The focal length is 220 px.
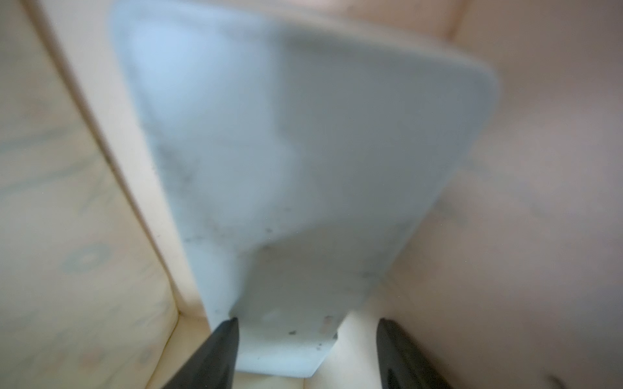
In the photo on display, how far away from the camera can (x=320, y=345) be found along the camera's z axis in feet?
0.40

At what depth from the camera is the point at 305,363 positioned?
13.6cm

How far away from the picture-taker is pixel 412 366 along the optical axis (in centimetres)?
6.9

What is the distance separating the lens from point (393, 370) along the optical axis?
7.6cm

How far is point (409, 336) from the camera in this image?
86 millimetres

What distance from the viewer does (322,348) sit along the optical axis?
0.12 metres

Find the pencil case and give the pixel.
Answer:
(303, 152)
